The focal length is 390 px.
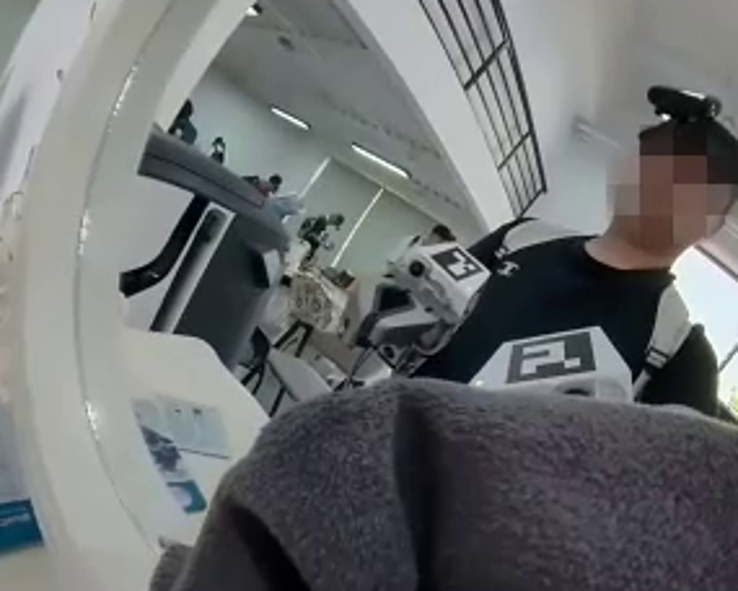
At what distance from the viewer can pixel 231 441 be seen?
0.56 m

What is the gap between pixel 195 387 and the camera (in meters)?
0.64

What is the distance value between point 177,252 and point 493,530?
919 millimetres

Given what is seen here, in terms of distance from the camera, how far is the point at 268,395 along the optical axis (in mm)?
1996

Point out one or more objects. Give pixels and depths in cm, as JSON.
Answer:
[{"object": "cloth", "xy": [529, 514], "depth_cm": 7.8}]

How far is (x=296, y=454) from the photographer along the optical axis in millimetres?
94

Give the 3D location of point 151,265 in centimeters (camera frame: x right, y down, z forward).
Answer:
(-47.1, -8.4, 82.7)

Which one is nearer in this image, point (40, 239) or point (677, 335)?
point (40, 239)

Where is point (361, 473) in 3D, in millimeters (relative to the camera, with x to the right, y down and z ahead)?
(-2, 44, 91)

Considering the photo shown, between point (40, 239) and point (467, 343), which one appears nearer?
point (40, 239)

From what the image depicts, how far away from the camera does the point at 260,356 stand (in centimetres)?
180.6

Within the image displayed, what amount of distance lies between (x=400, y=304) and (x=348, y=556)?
418 millimetres

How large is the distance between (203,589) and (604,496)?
0.11 m

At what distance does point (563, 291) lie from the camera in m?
0.59

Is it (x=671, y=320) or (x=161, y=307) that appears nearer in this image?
(x=671, y=320)

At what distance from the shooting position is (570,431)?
88 millimetres

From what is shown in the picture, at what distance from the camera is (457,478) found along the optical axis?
0.09 meters

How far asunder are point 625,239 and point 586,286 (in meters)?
0.13
